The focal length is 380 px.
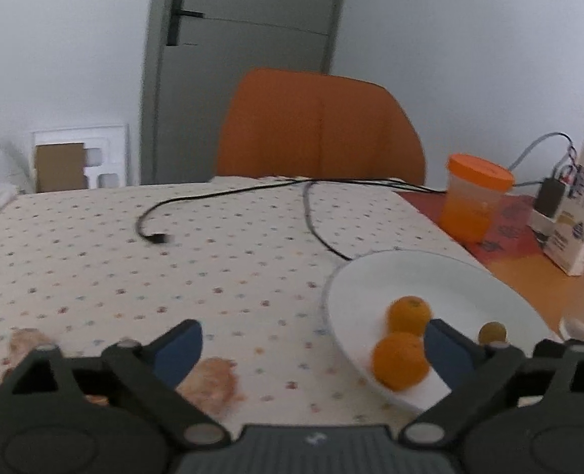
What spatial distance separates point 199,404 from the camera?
199 millimetres

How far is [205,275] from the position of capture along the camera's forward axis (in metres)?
0.34

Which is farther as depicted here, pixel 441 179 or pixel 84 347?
pixel 441 179

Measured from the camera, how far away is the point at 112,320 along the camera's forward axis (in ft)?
0.89

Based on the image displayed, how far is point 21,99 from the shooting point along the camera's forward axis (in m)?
1.23

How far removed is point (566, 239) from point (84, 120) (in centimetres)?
170.5

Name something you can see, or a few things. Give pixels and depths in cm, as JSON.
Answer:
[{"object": "orange", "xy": [401, 361], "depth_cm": 22.7}]

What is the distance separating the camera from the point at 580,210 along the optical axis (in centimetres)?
42.0

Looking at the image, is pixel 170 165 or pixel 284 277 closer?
pixel 284 277

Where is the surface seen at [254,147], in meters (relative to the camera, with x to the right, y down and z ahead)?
(-0.071, -0.168, 0.691)

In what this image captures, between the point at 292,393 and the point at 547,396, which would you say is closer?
the point at 547,396

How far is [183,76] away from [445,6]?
3.561ft

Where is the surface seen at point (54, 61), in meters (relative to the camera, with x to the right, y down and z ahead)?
(-1.011, -0.728, 1.225)

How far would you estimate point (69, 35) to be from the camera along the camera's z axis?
3.922 ft

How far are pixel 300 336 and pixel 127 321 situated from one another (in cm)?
13.9

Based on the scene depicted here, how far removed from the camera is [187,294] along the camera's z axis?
1.034ft

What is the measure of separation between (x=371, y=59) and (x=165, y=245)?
1.34 metres

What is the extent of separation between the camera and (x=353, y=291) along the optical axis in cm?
30.5
